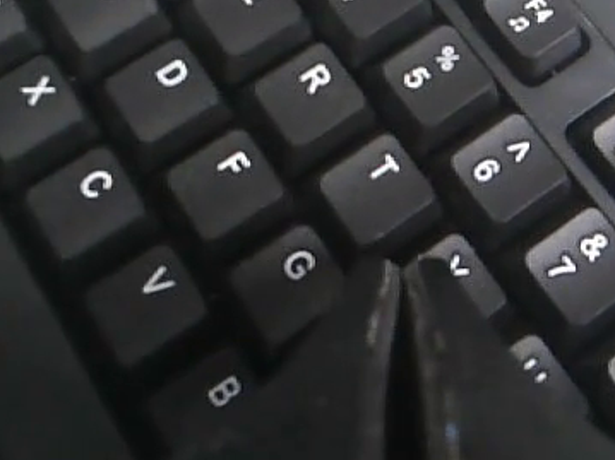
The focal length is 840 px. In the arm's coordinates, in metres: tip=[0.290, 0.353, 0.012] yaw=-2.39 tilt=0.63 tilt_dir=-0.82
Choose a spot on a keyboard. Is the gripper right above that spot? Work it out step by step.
Keyboard: pixel (213, 28)
Where the gripper would land: (399, 365)
Offset right in the image ≈ -0.031 m
Offset up in the image ≈ 0.053 m
Image right, in the arm's axes = (cos(yaw), sin(yaw)) = (cos(-2.39), sin(-2.39)) = (-0.731, -0.683)
Image up, in the arm's axes = (-sin(yaw), cos(yaw)) = (0.683, -0.731)
Move = offset right × image right + offset up × image up = -0.031 × (-0.731, -0.683) + 0.053 × (0.683, -0.731) = (0.059, -0.018) m
Target = tip + move = (0.290, 0.353) + (0.059, -0.018) = (0.349, 0.335) m
Length of the move = √(0.059² + (-0.018)²) = 0.062 m
Lined up (within 0.02 m)? 0.062 ≥ 0.02, so no
